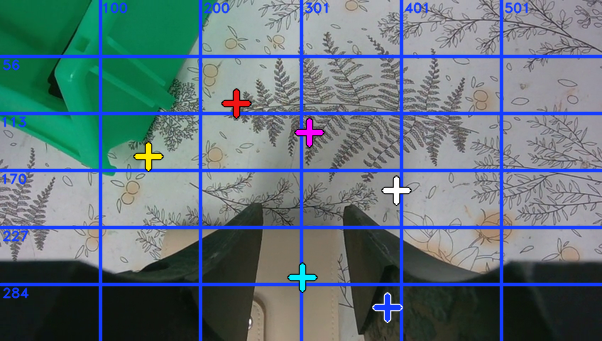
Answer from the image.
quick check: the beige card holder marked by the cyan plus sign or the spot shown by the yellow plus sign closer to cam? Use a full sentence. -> For the beige card holder marked by the cyan plus sign versus the spot shown by the yellow plus sign, closer to the camera is the beige card holder marked by the cyan plus sign.
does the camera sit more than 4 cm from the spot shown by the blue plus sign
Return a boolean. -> true
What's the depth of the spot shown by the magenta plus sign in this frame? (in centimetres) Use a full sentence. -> By my estimate, the spot shown by the magenta plus sign is 20.3 cm from the camera.
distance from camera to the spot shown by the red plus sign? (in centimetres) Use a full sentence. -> The distance from the camera to the spot shown by the red plus sign is 20.9 cm.
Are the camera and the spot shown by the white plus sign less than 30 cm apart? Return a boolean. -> true
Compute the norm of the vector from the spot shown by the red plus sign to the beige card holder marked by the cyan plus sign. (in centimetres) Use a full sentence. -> As the crow flies, the spot shown by the red plus sign to the beige card holder marked by the cyan plus sign is 12.1 cm.
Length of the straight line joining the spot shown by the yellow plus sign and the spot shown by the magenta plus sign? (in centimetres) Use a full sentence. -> The direct distance between the spot shown by the yellow plus sign and the spot shown by the magenta plus sign works out to 11.1 cm.
